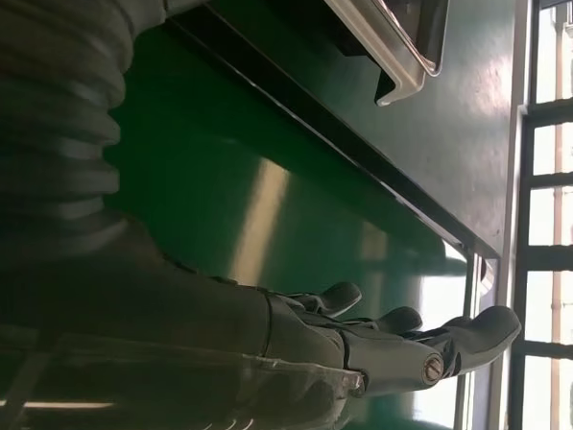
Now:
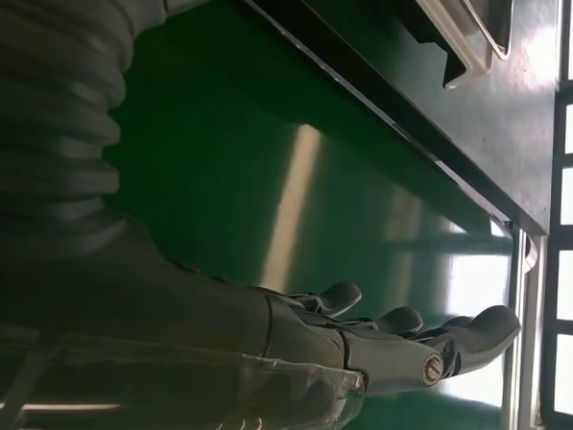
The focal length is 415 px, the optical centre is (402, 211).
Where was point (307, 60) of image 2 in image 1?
[226, 72]
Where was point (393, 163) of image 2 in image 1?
[328, 182]
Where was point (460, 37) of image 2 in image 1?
[385, 52]
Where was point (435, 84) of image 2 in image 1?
[369, 102]
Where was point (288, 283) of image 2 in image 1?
hidden
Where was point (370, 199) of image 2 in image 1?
[299, 219]
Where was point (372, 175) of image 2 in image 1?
[303, 194]
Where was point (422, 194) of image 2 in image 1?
[363, 215]
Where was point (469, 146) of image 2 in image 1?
[411, 166]
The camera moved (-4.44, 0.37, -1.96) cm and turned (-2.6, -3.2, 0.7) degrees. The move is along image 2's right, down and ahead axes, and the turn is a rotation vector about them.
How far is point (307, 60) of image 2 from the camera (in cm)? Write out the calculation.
In image 1: (226, 72)
Lens distortion: small
With the camera's turn undone = (226, 72) rotated by (2.6, 3.2, -0.7) degrees = (248, 56)
Disparity in x = 248 - 307 = -59 px
Pixels from centre = 248 - 402 = -154 px
Depth = (focal length · move right - pixels from centre · move ahead) / disparity = (415 · (-4.44) - (-154) · (-1.96)) / (-59) = (-1842.6 - 301.84) / (-59) = -2144.44 / (-59) = 36.3 cm
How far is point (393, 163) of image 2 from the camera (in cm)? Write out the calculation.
In image 1: (328, 182)
Lens distortion: small
With the camera's turn undone = (328, 182) rotated by (2.6, 3.2, -0.7) degrees = (351, 164)
Disparity in x = 351 - 393 = -42 px
Pixels from centre = 351 - 402 = -51 px
Depth = (focal length · move right - pixels from centre · move ahead) / disparity = (415 · (-4.44) - (-51) · (-1.96)) / (-42) = (-1842.6 - 99.96) / (-42) = -1942.56 / (-42) = 46.3 cm
